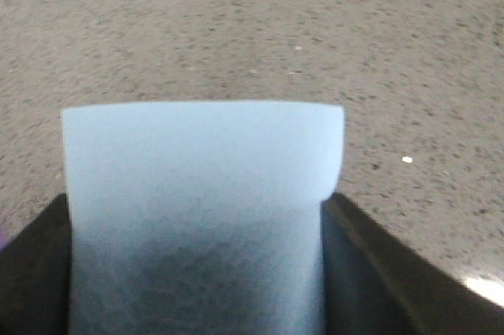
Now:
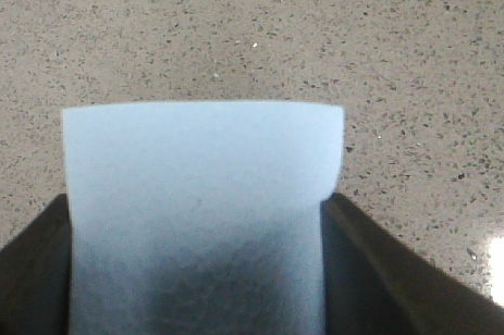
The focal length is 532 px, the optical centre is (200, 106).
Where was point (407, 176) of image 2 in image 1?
[429, 202]
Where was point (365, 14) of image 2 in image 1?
[414, 36]
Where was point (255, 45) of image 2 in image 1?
[298, 48]
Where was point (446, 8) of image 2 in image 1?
[496, 44]
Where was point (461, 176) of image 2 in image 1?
[482, 211]
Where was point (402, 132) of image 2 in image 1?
[431, 158]
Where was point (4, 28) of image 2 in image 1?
out of view
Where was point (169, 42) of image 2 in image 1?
[211, 31]
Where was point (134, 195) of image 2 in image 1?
moved
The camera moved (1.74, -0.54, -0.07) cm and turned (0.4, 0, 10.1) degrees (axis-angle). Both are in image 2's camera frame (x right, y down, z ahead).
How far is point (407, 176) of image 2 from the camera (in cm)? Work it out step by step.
Match in image 1: (429, 202)
Lens distortion: small
With the camera's turn undone = (429, 202) rotated by (-0.4, 0, -10.1) degrees = (443, 164)
Disparity in x = 443 − 407 = 36 px
Pixels from centre = 443 − 200 = 243 px
Depth = (focal length × move right − pixels from centre × move ahead) ÷ disparity = (532 × 1.74 − 243 × (-0.07)) ÷ 36 = (925.68 − (-17.01)) ÷ 36 = 942.69 ÷ 36 = 26.2 cm
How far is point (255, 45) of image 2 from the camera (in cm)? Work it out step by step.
Match in image 1: (298, 48)
Lens distortion: small
With the camera's turn undone = (298, 48) rotated by (-0.4, 0, -10.1) degrees = (287, 35)
Disparity in x = 287 − 255 = 32 px
Pixels from centre = 287 − 200 = 87 px
Depth = (focal length × move right − pixels from centre × move ahead) ÷ disparity = (532 × 1.74 − 87 × (-0.07)) ÷ 32 = (925.68 − (-6.09)) ÷ 32 = 931.77 ÷ 32 = 29.1 cm
